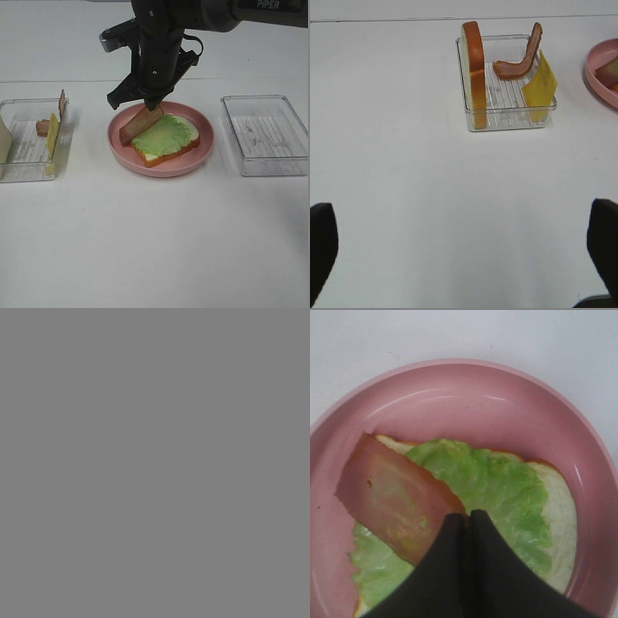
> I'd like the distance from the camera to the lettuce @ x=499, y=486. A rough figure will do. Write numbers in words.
Twenty-three centimetres
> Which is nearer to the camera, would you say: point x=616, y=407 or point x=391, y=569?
Point x=391, y=569
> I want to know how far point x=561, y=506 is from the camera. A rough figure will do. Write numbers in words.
Twenty-three centimetres
